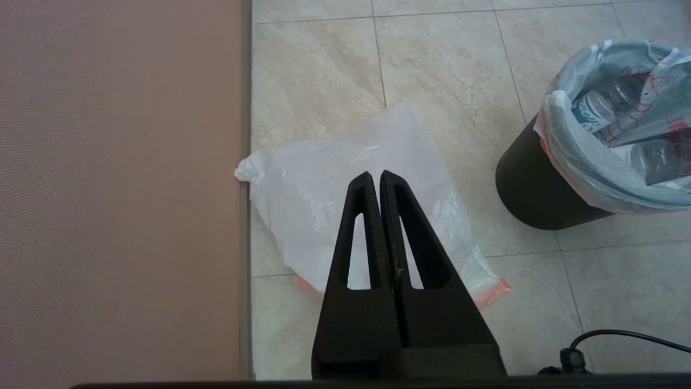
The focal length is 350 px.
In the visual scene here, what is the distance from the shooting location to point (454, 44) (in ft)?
2.855

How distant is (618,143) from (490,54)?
0.399 meters

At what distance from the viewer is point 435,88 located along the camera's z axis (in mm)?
823

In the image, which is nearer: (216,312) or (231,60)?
(216,312)

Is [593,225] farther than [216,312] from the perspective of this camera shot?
Yes

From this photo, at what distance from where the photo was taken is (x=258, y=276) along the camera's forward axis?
26.78 inches

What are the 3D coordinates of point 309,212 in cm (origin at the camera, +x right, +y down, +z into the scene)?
(-5.1, 2.1, 53.9)

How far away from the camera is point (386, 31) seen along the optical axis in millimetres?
878

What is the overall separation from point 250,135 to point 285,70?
187mm

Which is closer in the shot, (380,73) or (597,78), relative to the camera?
(597,78)

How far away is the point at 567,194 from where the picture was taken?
20.66 inches

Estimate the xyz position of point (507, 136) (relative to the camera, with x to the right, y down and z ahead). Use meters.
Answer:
(0.367, -0.137, 0.782)

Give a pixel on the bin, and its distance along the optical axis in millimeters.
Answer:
(534, 188), 587 millimeters

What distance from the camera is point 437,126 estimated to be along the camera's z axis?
787mm

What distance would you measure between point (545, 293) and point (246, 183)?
0.609 meters

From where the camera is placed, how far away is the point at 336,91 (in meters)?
0.811

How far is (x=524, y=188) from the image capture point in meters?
0.613

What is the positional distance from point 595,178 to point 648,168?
182 millimetres
